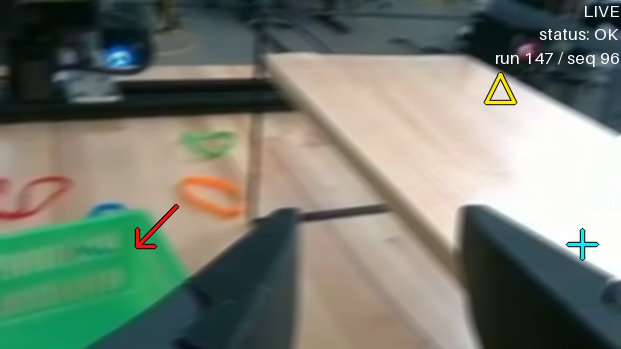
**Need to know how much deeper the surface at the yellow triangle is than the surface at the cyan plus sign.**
about 19.3 centimetres

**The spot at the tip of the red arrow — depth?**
about 39.3 centimetres

